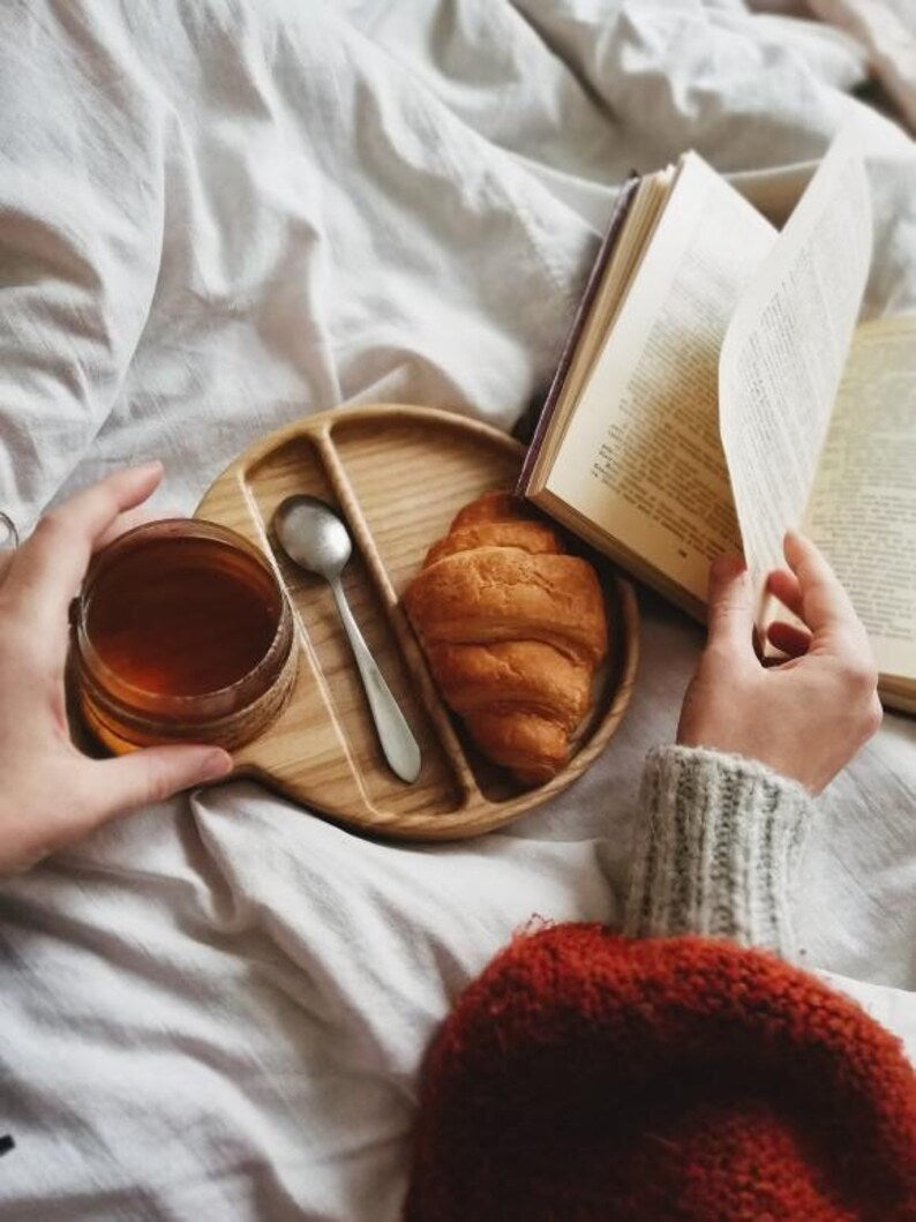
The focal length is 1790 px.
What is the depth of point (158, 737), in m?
0.732
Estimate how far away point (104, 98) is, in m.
0.807
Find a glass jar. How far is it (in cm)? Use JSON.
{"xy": [182, 638], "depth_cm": 74.8}
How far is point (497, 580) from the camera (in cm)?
78.7
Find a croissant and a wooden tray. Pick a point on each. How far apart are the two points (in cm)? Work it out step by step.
Croissant: at (509, 632), depth: about 78.8 cm
Wooden tray: at (391, 547), depth: about 84.1 cm
Difference across the image: about 6.7 cm
Depth difference = 84.1 - 78.8 = 5.3 cm
Distance = sqrt(difference across the image^2 + depth difference^2) = sqrt(6.7^2 + 5.3^2) = 8.5 cm
